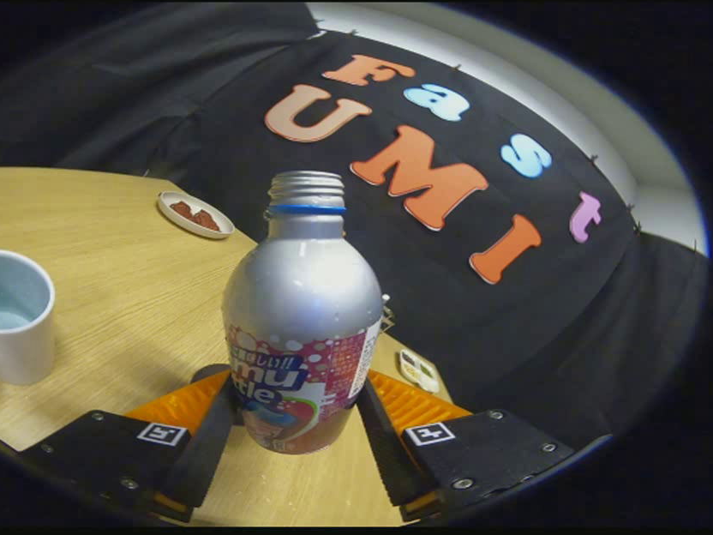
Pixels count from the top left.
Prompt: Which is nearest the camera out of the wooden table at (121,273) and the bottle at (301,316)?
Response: The bottle

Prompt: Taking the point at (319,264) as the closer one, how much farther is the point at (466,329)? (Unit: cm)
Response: About 79.6 centimeters

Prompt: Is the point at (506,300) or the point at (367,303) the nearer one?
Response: The point at (367,303)

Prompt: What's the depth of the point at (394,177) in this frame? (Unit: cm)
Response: About 85.2 centimeters

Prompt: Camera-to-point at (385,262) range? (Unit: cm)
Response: About 88.8 centimeters

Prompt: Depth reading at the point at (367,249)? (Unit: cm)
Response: About 88.6 centimeters

